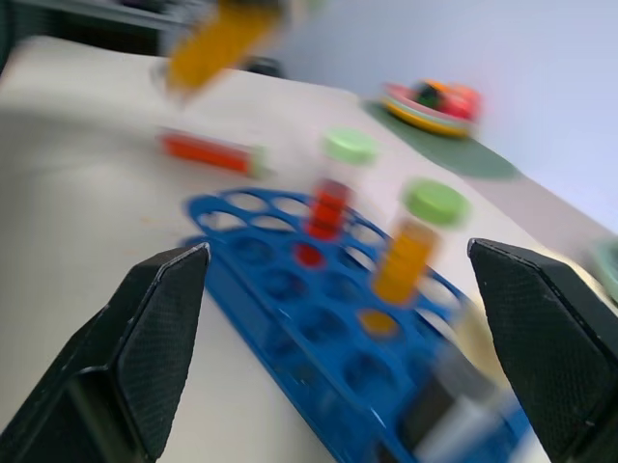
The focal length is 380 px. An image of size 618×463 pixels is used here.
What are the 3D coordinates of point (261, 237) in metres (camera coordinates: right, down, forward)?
(-0.028, 0.007, 0.258)

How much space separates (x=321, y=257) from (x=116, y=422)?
0.692ft

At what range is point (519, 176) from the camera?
65.2 centimetres

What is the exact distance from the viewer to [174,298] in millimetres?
76

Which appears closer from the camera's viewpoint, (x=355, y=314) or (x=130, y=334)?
(x=130, y=334)

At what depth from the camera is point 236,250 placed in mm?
245

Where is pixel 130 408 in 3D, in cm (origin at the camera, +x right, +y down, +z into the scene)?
(-2.7, 2.8, 6.0)

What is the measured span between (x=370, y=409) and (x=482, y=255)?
0.373 ft

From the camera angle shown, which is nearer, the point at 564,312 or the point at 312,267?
the point at 564,312

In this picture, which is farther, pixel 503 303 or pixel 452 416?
pixel 452 416

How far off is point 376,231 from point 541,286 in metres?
0.266

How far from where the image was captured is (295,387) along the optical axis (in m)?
0.215

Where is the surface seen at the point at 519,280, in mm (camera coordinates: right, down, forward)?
(45, 11, 79)

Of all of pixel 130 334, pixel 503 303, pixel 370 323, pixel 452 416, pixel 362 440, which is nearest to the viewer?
pixel 130 334

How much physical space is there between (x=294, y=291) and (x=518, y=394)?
16.1 centimetres

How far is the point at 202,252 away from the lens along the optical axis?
94 millimetres

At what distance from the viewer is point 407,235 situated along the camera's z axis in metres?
0.222

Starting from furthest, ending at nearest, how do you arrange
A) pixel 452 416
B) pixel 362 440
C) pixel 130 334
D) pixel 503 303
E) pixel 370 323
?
pixel 370 323
pixel 362 440
pixel 452 416
pixel 503 303
pixel 130 334

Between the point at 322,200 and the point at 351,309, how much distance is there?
0.266 feet

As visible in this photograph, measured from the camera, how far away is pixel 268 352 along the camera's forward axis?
22.6cm

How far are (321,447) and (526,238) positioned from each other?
1.227ft

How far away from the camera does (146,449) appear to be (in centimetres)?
6.4

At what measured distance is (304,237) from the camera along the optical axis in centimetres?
27.7
